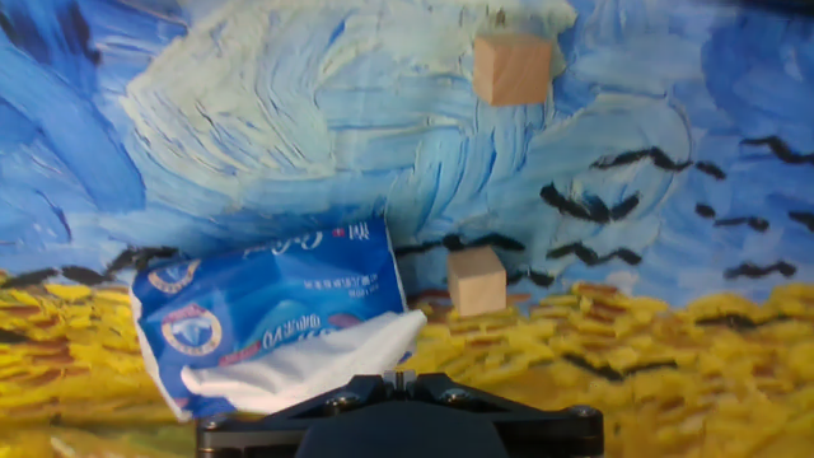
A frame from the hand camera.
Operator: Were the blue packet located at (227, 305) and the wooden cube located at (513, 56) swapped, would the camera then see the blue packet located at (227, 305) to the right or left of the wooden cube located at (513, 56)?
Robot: right
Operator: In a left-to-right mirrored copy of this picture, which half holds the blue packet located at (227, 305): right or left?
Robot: right
